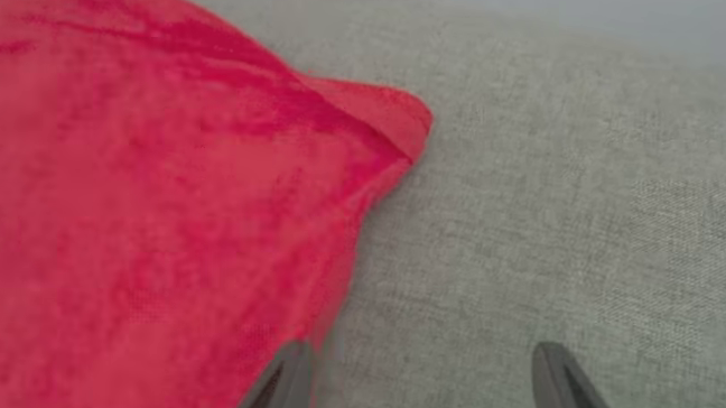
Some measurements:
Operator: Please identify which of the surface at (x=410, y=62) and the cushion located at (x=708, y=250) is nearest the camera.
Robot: It looks like the cushion located at (x=708, y=250) is nearer.
